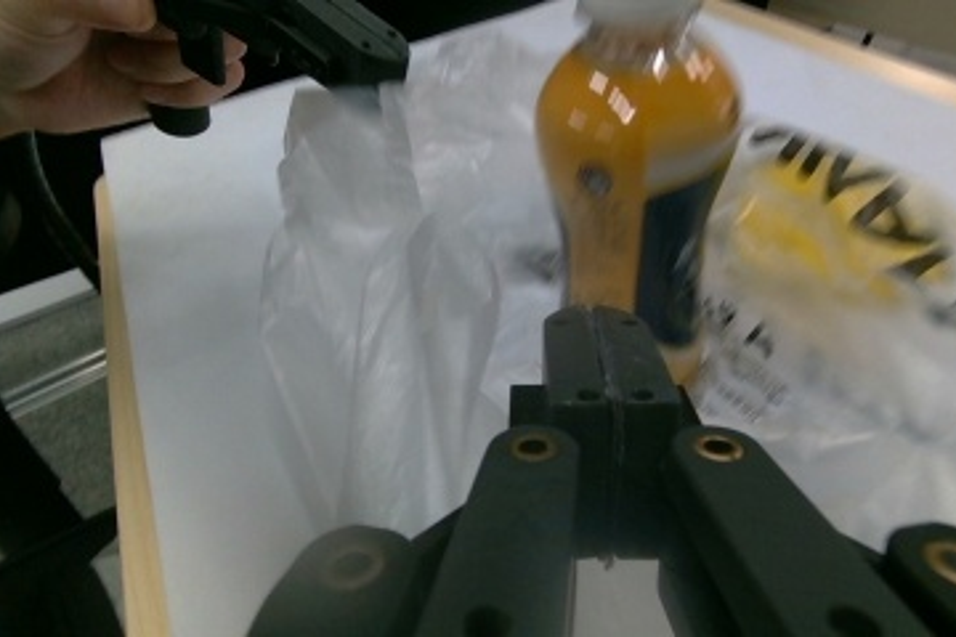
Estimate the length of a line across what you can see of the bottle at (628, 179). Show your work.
Actual size ≈ 5.0 cm
Edges: (545, 165), (715, 195)
Apparent size = √((715 − 545)² + (195 − 165)²) = 173 px
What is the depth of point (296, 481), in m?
0.23
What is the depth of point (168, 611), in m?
0.20
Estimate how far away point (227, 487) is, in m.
0.23
